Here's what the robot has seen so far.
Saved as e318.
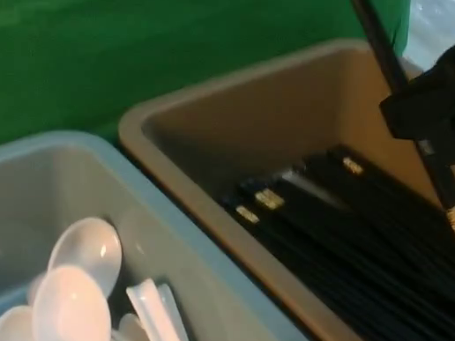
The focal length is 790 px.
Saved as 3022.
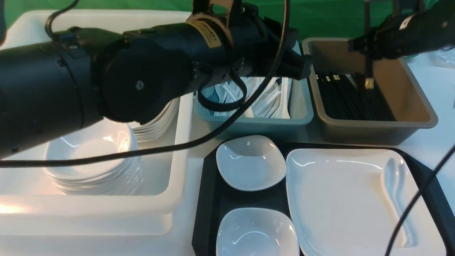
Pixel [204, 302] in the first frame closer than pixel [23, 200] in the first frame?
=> Yes.
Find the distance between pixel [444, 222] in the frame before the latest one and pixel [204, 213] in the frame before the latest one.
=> 0.202 m.
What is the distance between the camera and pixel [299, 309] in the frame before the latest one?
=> 0.407 m.
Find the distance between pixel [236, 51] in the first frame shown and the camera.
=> 0.575 m.
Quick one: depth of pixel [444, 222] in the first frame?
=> 0.571 m.
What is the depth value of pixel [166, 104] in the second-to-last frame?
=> 0.545 m.
